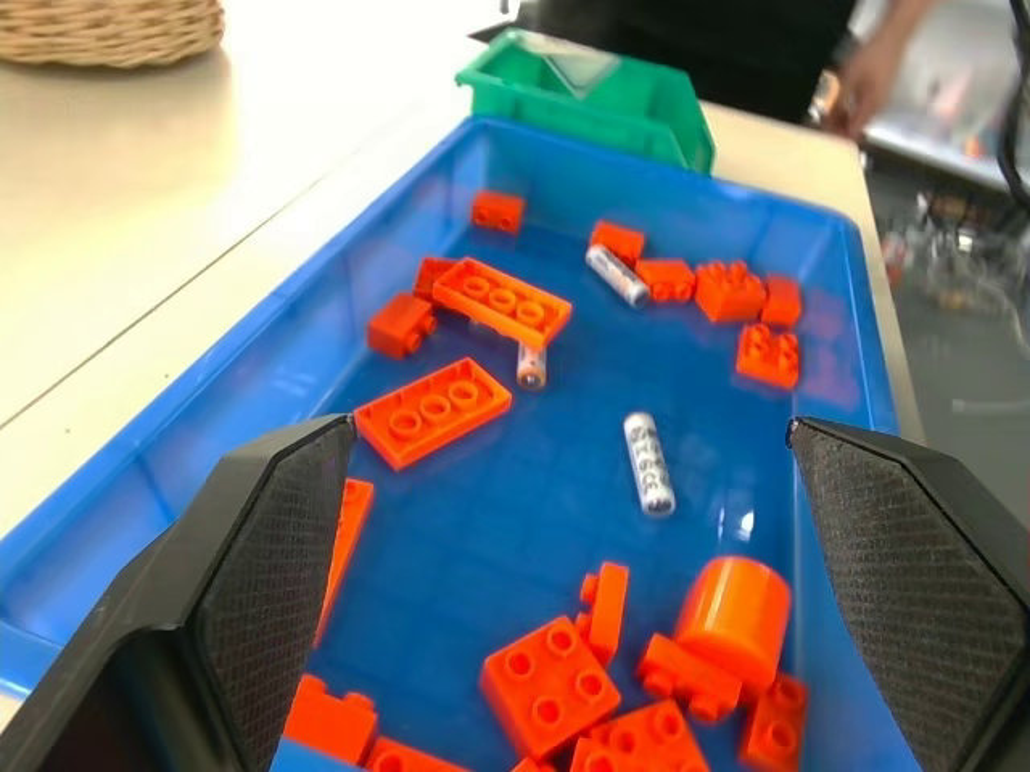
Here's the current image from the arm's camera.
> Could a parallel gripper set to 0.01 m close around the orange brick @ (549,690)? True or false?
False.
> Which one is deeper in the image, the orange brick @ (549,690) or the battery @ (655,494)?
Of the pair the battery @ (655,494) and the orange brick @ (549,690), the one farther out is the battery.
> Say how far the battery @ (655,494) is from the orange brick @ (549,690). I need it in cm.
distance from the battery @ (655,494) to the orange brick @ (549,690) is roughly 8.8 cm
